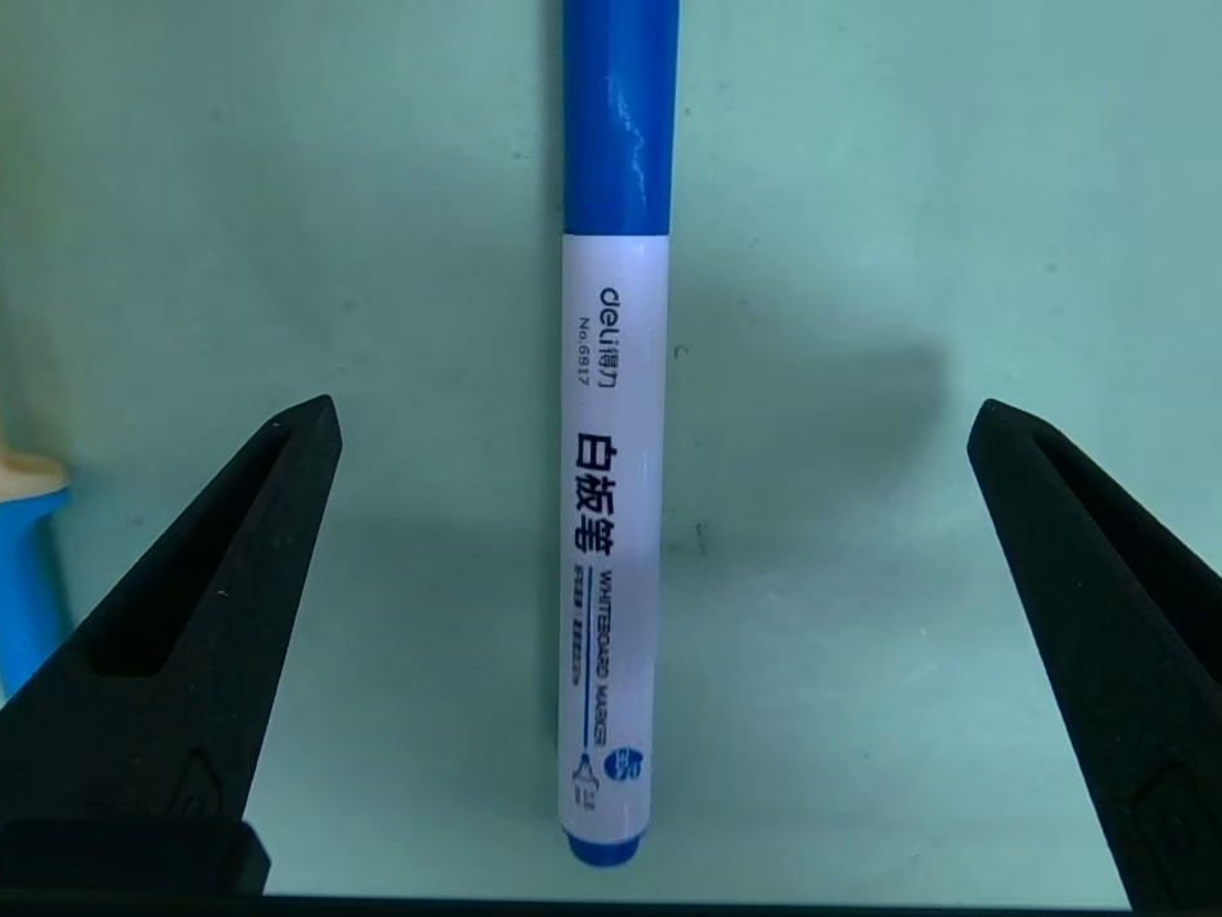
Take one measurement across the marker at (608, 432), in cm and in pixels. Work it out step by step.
Real size: about 1.5 cm
Edges: (563, 432), (662, 433)
Apparent size = sqrt((662 - 563)^2 + (433 - 432)^2) = 99 px
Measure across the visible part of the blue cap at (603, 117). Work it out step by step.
Real size: about 1.6 cm
Edges: (564, 117), (674, 117)
Apparent size = 674 - 564 = 110 px
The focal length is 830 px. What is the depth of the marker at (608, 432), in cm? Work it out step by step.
Depth = focal length * real size / apparent size = 830 * 1.5 / 99 = 12.6 cm
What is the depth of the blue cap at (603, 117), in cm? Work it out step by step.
Depth = focal length * real size / apparent size = 830 * 1.6 / 110 = 12.1 cm
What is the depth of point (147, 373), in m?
0.138
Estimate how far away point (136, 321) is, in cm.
13.6
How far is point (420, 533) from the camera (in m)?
0.144
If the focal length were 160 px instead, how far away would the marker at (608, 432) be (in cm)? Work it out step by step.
Depth = focal length * real size / apparent size = 160 * 1.5 / 99 = 2.4 cm
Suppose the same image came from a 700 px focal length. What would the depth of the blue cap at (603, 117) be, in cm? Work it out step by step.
Depth = focal length * real size / apparent size = 700 * 1.6 / 110 = 10.2 cm
